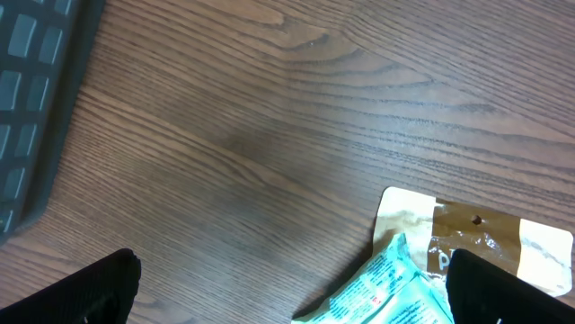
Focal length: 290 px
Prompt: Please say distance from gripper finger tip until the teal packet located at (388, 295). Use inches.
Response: The gap is 6.5 in.

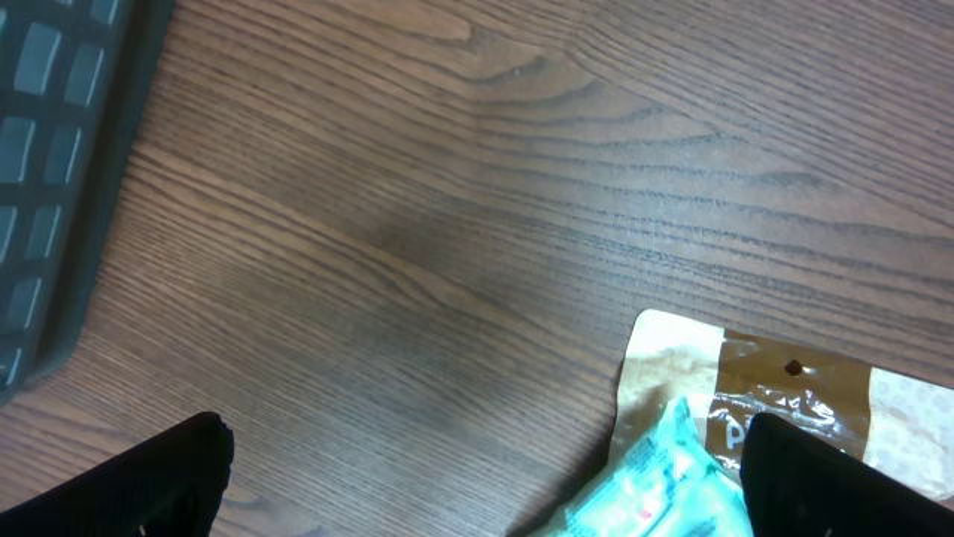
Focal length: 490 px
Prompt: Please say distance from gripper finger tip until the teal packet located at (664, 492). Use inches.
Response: The gap is 7.1 in.

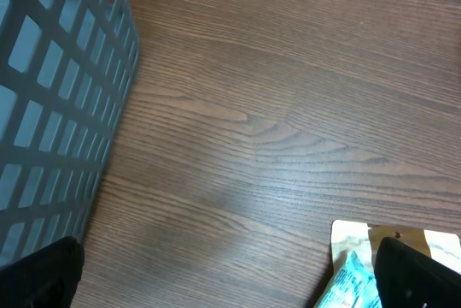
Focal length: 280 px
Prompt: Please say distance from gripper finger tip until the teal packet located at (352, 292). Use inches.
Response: The gap is 10.6 in.

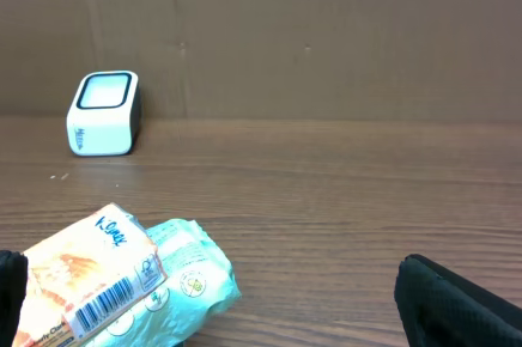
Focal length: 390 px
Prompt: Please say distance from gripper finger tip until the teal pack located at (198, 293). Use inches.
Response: The gap is 4.1 in.

